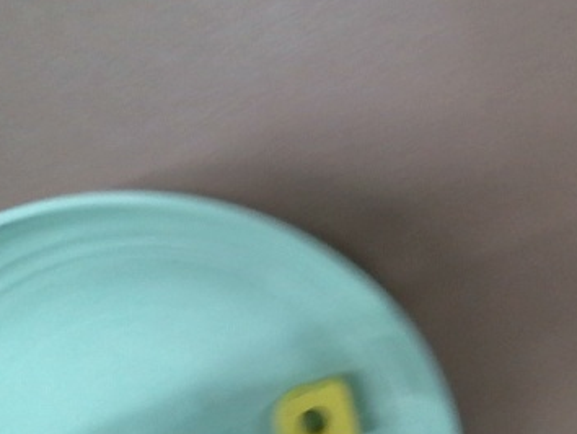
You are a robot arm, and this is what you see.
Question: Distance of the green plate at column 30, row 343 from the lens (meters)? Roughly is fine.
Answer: 0.20

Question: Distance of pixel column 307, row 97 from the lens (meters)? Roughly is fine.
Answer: 0.20

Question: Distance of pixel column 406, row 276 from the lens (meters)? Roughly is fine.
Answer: 0.21

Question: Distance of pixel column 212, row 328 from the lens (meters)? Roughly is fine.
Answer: 0.20

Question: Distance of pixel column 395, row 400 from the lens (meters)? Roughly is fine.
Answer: 0.20

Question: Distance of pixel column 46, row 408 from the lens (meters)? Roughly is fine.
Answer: 0.21

